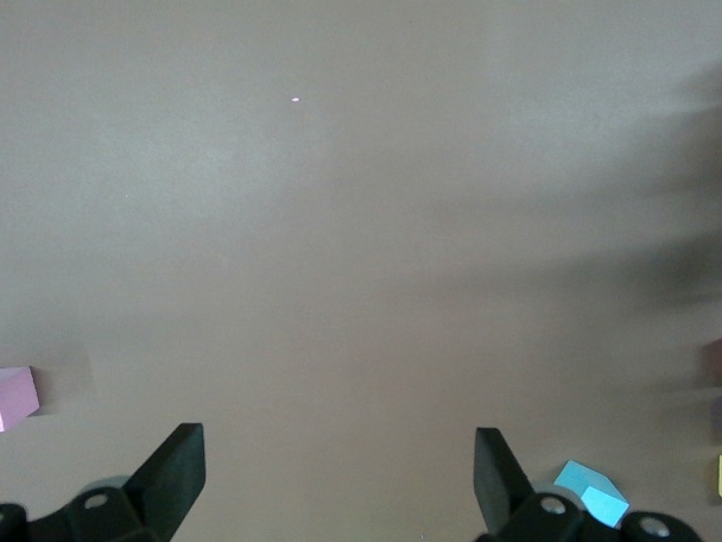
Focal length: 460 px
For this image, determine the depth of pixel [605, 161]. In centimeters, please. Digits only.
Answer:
55.0
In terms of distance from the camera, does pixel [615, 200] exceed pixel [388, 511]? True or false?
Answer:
false
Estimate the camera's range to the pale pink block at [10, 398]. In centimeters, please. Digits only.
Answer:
57.1
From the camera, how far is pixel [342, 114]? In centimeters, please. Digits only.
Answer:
54.0
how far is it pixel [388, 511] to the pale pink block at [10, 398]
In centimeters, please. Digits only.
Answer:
51.3
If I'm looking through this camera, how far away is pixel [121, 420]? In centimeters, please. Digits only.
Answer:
61.9
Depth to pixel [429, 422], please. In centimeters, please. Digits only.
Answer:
61.8
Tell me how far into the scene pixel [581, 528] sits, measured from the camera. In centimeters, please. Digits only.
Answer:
9.7
